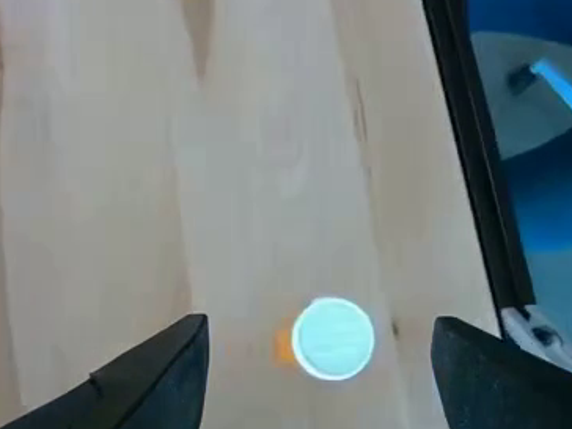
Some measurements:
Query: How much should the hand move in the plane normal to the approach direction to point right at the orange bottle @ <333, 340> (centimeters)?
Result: right: 0.6 centimeters and down: 2.7 centimeters
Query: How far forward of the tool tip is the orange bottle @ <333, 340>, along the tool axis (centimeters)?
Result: around 4.7 centimeters
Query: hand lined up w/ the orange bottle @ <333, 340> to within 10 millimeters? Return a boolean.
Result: false
